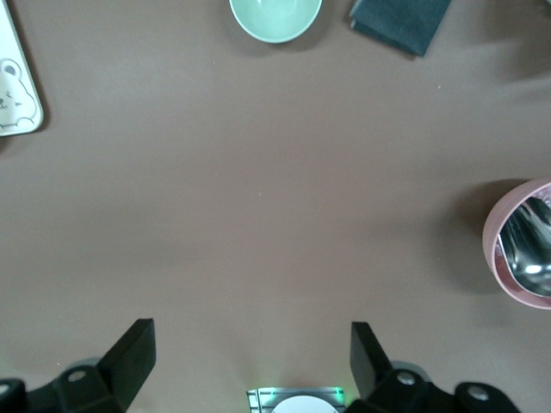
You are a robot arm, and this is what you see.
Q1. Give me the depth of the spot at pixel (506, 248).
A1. Approximately 49.6 centimeters

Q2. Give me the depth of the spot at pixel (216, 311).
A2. Approximately 62.9 centimeters

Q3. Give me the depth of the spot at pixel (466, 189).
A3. Approximately 52.5 centimeters

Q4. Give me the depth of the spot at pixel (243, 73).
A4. Approximately 50.0 centimeters

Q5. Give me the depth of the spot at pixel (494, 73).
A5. Approximately 47.3 centimeters

